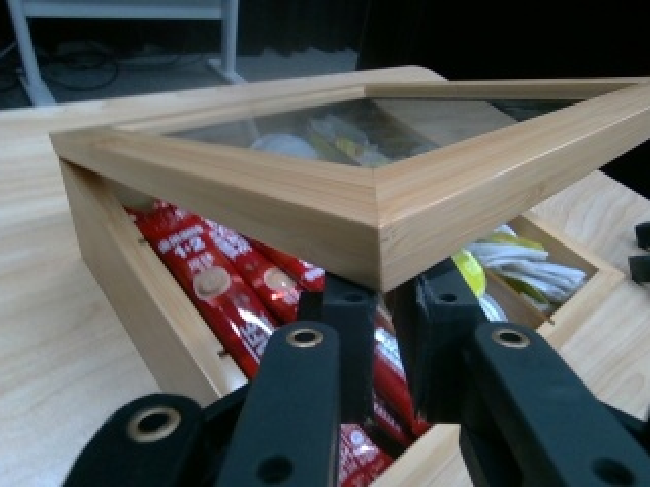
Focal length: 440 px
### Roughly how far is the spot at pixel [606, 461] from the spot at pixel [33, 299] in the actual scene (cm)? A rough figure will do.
About 28 cm

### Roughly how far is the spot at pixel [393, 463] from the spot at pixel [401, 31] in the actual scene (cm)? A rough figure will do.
About 125 cm

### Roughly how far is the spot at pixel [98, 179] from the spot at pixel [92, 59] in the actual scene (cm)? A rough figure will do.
About 203 cm

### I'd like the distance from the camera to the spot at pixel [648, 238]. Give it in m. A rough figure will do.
About 0.41 m

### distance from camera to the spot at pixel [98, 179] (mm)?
About 227 mm

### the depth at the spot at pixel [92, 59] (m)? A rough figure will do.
About 1.89 m

